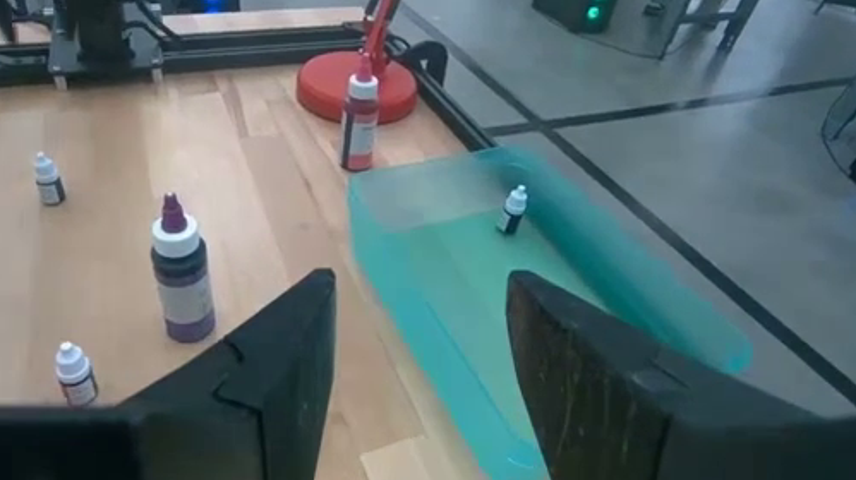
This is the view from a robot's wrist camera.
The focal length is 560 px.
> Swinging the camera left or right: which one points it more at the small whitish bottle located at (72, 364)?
left
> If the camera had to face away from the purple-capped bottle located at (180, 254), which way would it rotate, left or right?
right
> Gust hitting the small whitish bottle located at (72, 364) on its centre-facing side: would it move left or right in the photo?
left
